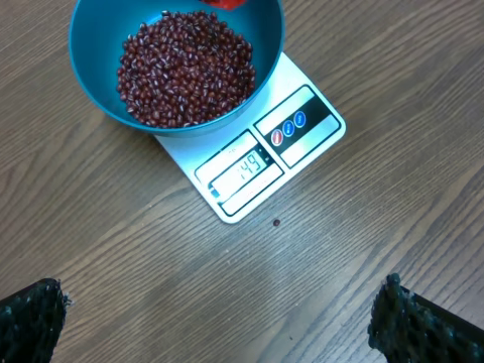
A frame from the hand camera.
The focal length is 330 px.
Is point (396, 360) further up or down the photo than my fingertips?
In the photo, point (396, 360) appears further down.
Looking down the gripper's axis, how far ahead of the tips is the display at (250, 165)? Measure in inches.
8.4 in forward.
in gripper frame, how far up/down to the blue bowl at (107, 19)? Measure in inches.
It's 3.0 in up.
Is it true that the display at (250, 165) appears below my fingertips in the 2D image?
No.
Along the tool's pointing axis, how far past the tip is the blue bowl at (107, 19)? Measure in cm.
Roughly 25.2 cm ahead of the tips.
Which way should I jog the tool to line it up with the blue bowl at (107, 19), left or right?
Going by the photo, left.
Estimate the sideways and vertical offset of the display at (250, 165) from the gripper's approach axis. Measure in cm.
Move the gripper 2.5 cm right and 5.0 cm down.
